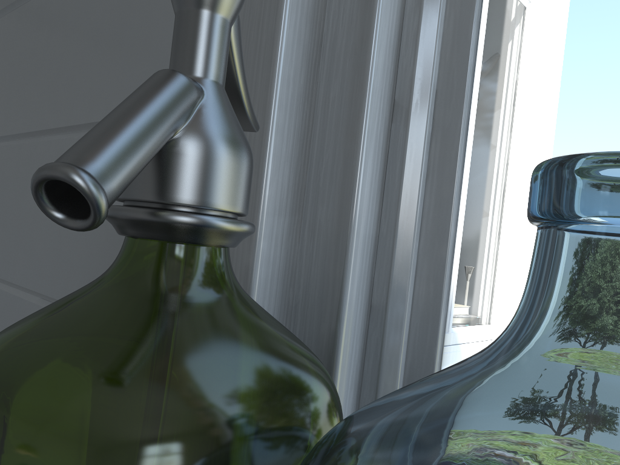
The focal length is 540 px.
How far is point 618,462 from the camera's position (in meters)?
6.38

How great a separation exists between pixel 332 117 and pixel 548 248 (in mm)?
2318

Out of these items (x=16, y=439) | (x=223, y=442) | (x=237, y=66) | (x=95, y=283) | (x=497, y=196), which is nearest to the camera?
(x=237, y=66)

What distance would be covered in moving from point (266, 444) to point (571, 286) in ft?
17.0

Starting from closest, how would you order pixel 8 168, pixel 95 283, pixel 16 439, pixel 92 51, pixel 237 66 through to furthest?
pixel 237 66
pixel 92 51
pixel 8 168
pixel 95 283
pixel 16 439

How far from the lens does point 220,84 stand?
0.19 meters

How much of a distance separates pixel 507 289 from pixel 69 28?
0.43 m

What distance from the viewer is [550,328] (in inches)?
269

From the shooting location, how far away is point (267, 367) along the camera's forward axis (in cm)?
334

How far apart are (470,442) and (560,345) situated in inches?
67.5

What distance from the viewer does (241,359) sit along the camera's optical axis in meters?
3.47

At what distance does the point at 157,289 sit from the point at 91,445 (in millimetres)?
1139

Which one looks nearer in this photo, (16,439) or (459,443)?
(16,439)

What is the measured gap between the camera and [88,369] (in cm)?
330

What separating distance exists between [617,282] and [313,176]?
26.5 ft

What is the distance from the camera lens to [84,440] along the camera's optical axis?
11.6 ft

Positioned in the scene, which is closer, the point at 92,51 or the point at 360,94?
the point at 360,94

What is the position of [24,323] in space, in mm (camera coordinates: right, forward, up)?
(-482, 907, -136)

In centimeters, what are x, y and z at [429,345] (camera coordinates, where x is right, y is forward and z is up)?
(6, 28, -5)

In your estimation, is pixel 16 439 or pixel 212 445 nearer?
pixel 16 439

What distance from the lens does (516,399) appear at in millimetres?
6380

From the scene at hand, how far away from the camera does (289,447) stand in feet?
11.3

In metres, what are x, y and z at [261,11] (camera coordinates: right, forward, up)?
(-0.03, 0.28, 0.12)
